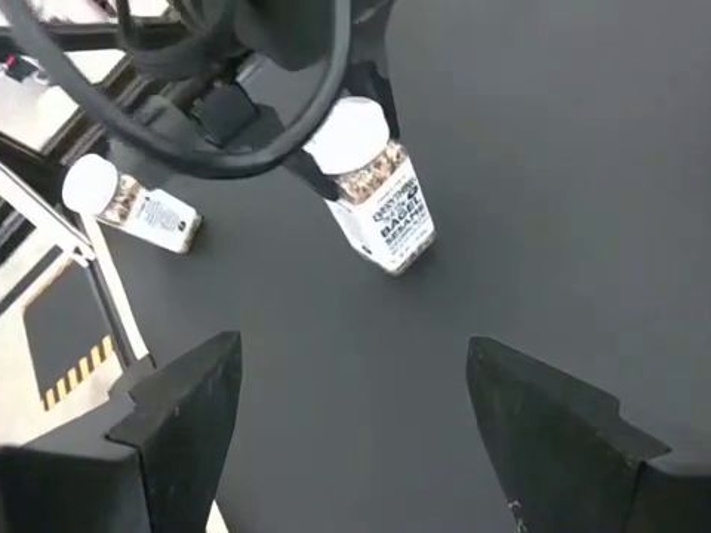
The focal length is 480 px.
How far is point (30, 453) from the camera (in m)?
0.04
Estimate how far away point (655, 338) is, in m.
0.26
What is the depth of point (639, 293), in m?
0.27
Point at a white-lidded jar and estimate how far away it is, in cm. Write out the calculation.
Pixel: (105, 194)
Edges: (66, 173), (192, 236)
Size in pixels = √((192 - 66)² + (236 - 173)²) = 141 px
Real size ≈ 11.0 cm
Distance = focal length · real size / size in pixels = 480 · 11.0 / 141 = 37.4 cm
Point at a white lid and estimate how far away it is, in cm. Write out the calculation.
Pixel: (345, 145)
Edges: (319, 166), (380, 105)
Size in pixels = √((380 - 319)² + (166 - 105)²) = 86 px
Real size ≈ 4.3 cm
Distance = focal length · real size / size in pixels = 480 · 4.3 / 86 = 24.0 cm
